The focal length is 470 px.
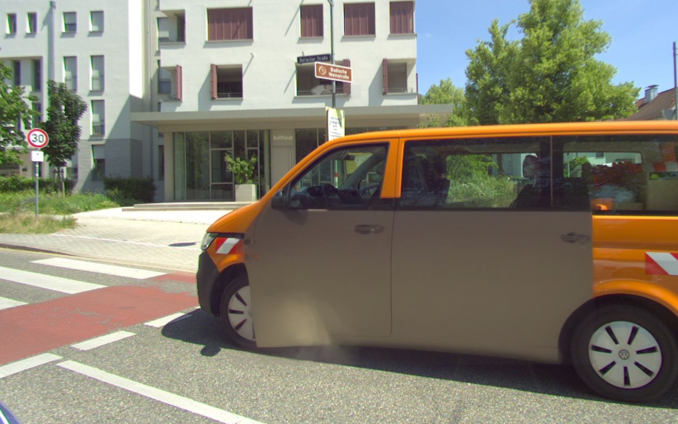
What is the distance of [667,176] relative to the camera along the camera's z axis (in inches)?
151

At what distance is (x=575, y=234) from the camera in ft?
10.1

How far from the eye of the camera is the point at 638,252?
117 inches

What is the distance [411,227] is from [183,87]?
2285 cm

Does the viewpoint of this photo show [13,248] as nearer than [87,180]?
Yes

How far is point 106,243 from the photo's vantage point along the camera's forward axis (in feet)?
38.0

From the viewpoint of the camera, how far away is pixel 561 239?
314 centimetres

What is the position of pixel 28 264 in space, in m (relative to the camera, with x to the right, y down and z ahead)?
(-5.70, 0.92, 9.11)

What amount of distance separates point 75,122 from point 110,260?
66.4ft

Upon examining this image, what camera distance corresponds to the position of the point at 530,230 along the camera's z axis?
3210 millimetres

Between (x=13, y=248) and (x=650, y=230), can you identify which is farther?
(x=13, y=248)

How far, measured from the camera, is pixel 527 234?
10.5ft

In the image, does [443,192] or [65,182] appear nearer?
[443,192]

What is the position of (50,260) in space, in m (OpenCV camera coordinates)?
(-5.45, 0.89, 9.34)

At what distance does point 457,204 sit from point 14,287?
6.71 m

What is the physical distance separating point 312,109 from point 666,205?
21.0m

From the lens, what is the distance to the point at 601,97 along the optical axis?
78.1 ft

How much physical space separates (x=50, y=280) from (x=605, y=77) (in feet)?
91.2

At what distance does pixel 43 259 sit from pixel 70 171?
2566 centimetres

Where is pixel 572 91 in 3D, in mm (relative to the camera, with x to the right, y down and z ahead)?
(12475, -6210, 23764)

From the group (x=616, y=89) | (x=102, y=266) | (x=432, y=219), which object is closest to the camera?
(x=432, y=219)

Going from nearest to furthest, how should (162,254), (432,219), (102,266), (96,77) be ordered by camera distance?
(432,219) < (102,266) < (162,254) < (96,77)

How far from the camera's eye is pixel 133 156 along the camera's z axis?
104 ft
